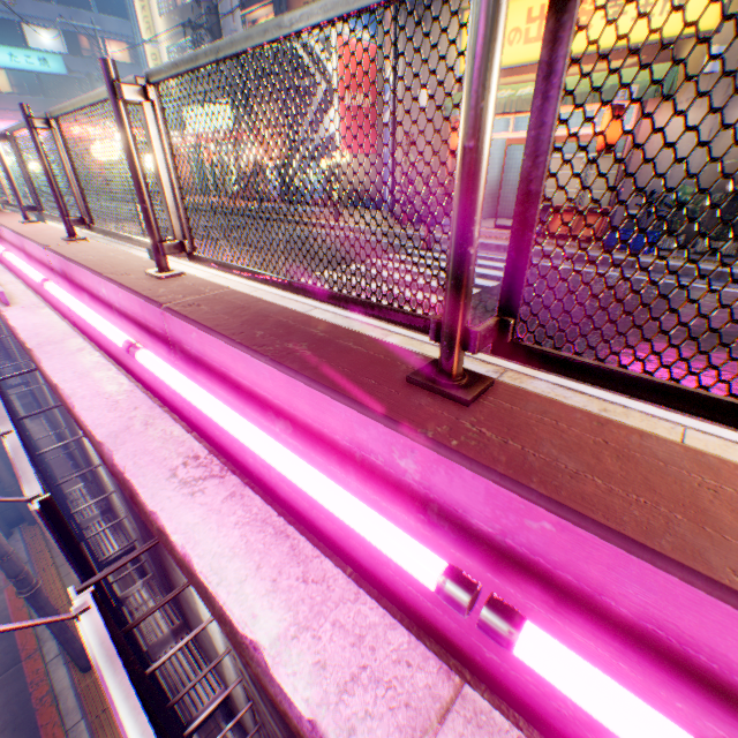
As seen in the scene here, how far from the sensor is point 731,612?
708 millimetres

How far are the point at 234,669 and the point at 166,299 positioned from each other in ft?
12.6

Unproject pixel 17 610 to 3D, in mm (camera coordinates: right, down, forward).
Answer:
(-7107, 4890, 7469)

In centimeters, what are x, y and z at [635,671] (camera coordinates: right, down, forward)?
(65, 74, 90)

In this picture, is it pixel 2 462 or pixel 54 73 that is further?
pixel 54 73

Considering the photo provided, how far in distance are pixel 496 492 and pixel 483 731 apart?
2.51 feet

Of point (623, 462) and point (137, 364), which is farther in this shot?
point (137, 364)

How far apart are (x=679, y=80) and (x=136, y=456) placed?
11695 mm

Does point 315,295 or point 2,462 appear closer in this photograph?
point 315,295

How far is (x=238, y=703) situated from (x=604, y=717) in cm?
602

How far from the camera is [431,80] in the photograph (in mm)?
10773

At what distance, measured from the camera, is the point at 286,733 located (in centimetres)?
298

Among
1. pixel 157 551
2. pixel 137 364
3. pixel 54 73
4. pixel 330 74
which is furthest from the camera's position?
pixel 54 73

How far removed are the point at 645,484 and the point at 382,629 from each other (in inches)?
40.2

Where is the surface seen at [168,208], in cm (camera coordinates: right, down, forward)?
(-151, -122, 279)

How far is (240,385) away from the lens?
6.10ft

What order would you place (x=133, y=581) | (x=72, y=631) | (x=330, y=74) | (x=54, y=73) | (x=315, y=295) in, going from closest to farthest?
1. (x=315, y=295)
2. (x=72, y=631)
3. (x=133, y=581)
4. (x=330, y=74)
5. (x=54, y=73)

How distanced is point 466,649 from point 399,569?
36 cm

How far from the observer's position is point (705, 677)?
0.79m

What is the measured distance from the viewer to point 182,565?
183cm

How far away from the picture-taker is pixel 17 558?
5.20 metres

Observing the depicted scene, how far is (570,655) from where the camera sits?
80 cm

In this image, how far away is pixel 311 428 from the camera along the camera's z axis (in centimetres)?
153
